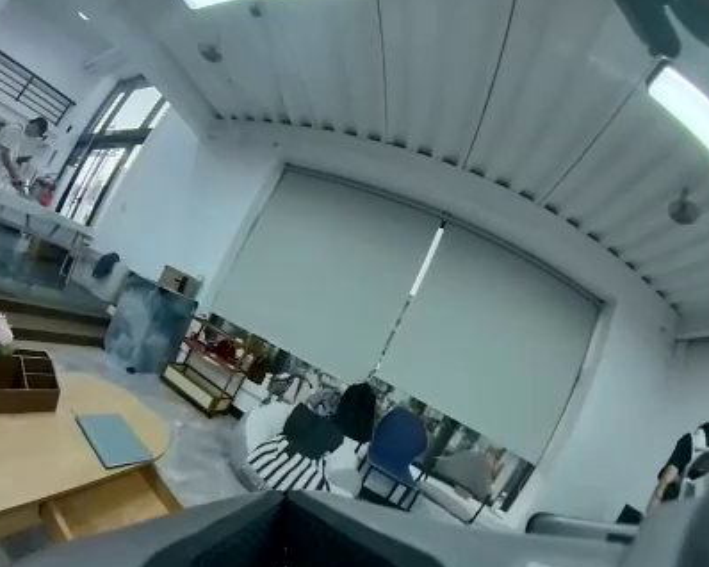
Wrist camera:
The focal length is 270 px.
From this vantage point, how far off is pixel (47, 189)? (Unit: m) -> Around 3.37 meters
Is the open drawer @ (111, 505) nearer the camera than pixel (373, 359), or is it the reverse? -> The open drawer @ (111, 505)
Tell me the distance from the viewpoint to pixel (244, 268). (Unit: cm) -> Around 262 centimeters
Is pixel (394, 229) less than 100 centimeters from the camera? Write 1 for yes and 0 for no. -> 0
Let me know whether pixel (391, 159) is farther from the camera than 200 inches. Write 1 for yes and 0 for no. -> 0
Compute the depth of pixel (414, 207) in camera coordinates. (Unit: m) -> Around 2.73 meters
